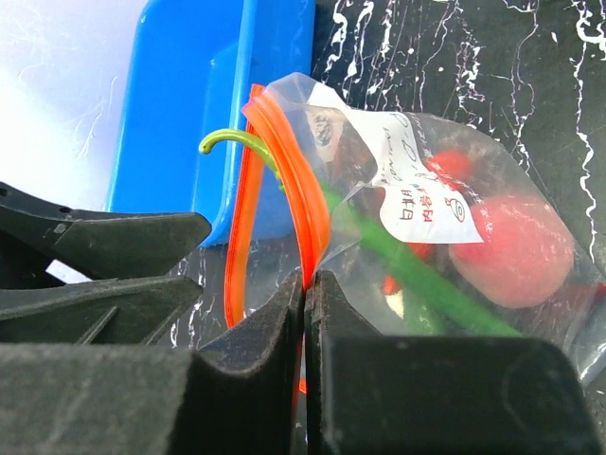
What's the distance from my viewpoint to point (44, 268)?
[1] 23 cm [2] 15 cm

[1] 23 cm

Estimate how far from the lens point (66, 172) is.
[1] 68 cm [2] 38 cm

[1] 68 cm

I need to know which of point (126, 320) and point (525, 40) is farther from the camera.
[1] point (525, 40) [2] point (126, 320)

[1] point (525, 40)

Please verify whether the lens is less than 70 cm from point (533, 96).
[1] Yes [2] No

[1] Yes

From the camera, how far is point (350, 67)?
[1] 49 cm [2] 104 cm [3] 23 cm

[1] 49 cm

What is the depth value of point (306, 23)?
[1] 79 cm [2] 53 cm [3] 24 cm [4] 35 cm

[2] 53 cm

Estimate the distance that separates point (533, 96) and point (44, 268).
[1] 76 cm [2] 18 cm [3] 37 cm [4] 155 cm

[3] 37 cm

